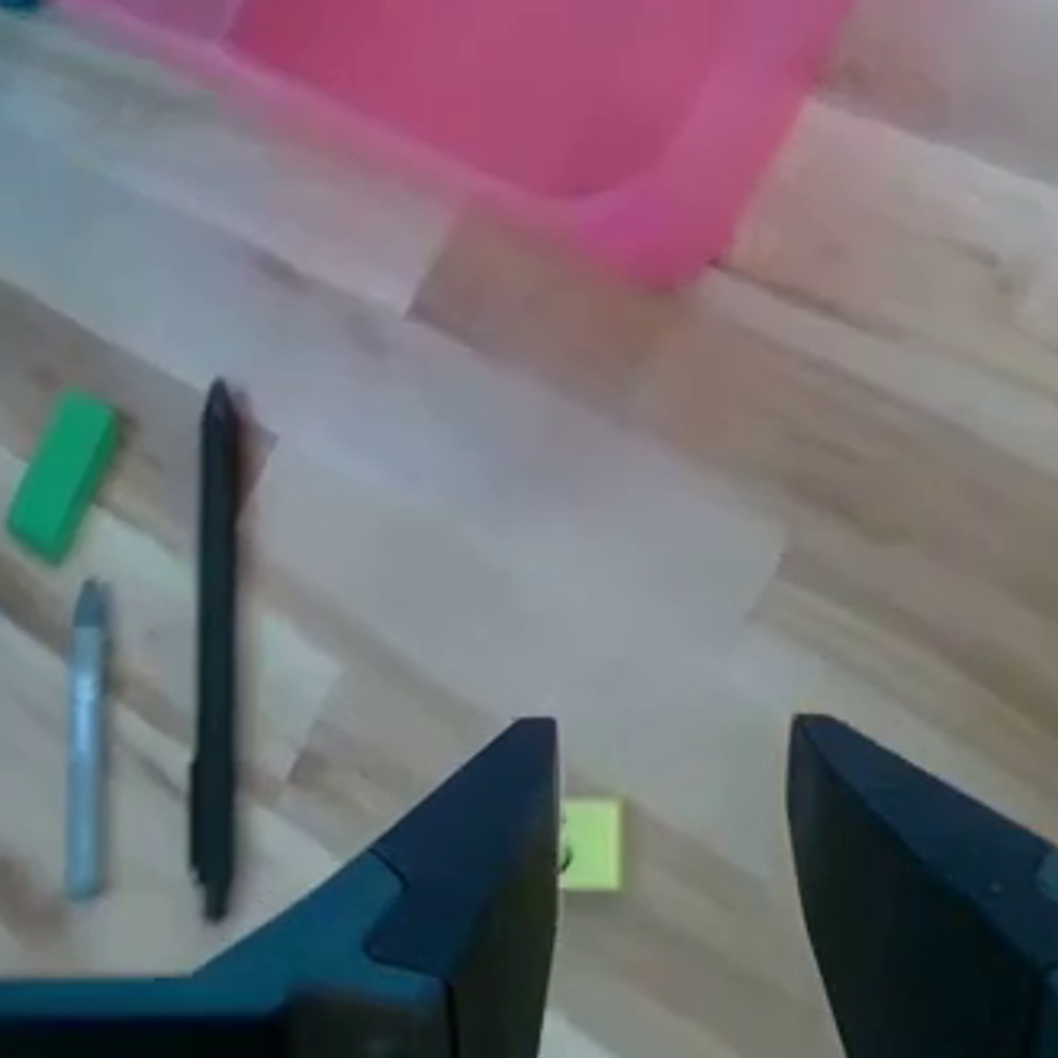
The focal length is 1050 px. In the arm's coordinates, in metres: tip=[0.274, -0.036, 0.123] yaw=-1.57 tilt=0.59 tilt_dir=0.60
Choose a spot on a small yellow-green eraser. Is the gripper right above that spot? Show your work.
Small yellow-green eraser: at (590, 844)
Spot straight below the gripper: (845, 730)
Offset right in the picture: about -0.059 m
Offset up in the picture: about -0.027 m
Picture right, in the arm's axes = (cos(yaw), sin(yaw)) = (cos(-1.57), sin(-1.57)) = (0.001, -1.000)
Picture up, in the arm's axes = (-sin(yaw), cos(yaw)) = (1.000, 0.001)
Move = offset right * picture right + offset up * picture up = -0.059 * (0.001, -1.000) + (-0.027) * (1.000, 0.001) = (-0.027, 0.059) m
Goal = tip + move = (0.274, -0.036) + (-0.027, 0.059) = (0.247, 0.023) m
Distance to move = sqrt((-0.027)^2 + 0.059^2) = 0.065 m
Lined up (within 0.02 m)? 0.065 >= 0.02, so no
